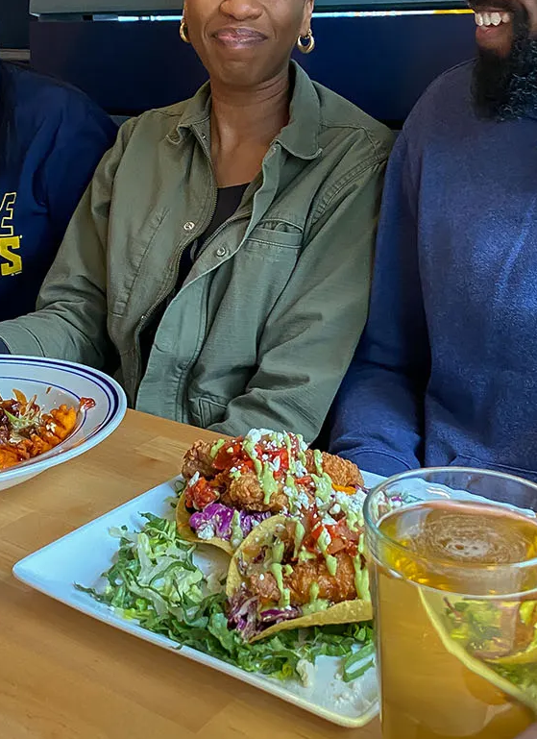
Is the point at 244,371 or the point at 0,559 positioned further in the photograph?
the point at 244,371

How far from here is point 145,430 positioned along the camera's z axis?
1140mm

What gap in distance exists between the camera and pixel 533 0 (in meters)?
1.20

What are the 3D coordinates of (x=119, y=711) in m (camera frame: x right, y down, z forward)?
(-0.10, 0.24, 0.69)

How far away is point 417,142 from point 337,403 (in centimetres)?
43

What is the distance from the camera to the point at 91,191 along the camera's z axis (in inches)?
69.7

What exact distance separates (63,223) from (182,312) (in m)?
0.49

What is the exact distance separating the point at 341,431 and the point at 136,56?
1.25 metres

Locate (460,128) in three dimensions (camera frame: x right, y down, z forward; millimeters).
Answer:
(280, -351, 1346)

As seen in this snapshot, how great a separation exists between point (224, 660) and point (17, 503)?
364 mm

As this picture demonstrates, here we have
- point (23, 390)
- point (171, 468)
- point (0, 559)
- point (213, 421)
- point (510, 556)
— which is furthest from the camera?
point (213, 421)

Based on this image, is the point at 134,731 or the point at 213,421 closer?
the point at 134,731

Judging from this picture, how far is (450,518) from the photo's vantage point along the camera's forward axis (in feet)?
2.03

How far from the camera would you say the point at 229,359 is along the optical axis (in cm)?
154

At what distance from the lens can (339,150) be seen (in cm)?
153

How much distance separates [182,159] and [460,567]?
4.11 ft

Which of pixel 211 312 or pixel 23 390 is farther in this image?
pixel 211 312

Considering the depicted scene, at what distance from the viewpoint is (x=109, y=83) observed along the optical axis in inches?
89.3

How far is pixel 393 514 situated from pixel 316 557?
0.18 m

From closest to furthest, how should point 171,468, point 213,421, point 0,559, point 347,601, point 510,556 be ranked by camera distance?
point 510,556, point 347,601, point 0,559, point 171,468, point 213,421

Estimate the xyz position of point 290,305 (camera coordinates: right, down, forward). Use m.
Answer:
(0.04, -0.10, 1.49)

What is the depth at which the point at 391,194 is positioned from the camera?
1444 millimetres

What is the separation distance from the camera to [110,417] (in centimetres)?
106
